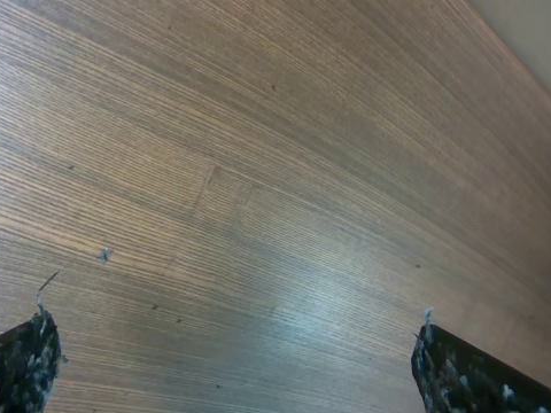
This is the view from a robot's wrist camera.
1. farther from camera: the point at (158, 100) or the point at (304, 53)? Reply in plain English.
Of the point at (158, 100) and the point at (304, 53), the more remote from the camera is the point at (304, 53).
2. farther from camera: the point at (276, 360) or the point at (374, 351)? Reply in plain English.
Of the point at (276, 360) and the point at (374, 351), the more remote from the camera is the point at (374, 351).
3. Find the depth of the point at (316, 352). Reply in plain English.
In camera coordinates, the point at (316, 352) has a depth of 360mm.
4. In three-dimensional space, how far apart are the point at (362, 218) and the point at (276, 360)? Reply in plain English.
A string stretched from the point at (362, 218) to the point at (276, 360) would measure 157mm.
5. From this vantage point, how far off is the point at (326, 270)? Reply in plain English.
From the viewpoint of this photo, the point at (326, 270) is 356mm away.
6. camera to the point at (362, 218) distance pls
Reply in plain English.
The point at (362, 218) lies at roughly 372mm from the camera.
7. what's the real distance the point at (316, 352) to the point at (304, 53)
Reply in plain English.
Going straight from the point at (316, 352) to the point at (304, 53) covers 274mm.
